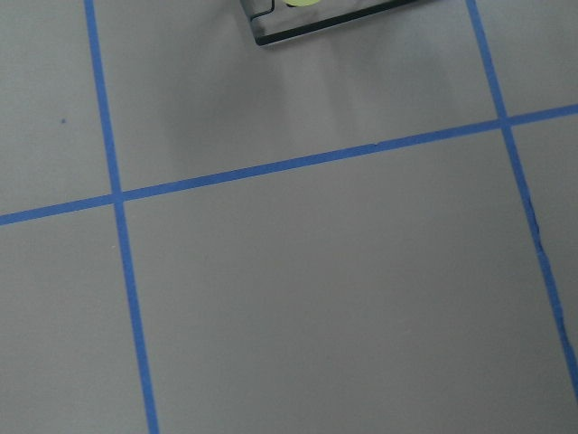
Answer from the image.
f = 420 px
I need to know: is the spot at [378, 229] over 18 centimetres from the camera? yes
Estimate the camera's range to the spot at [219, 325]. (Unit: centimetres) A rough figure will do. around 41 centimetres
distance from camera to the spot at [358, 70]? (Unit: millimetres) around 439 millimetres
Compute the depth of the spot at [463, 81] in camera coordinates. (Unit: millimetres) around 436 millimetres
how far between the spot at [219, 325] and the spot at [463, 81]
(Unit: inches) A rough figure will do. around 14 inches
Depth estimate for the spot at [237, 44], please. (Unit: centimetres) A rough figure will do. around 44 centimetres
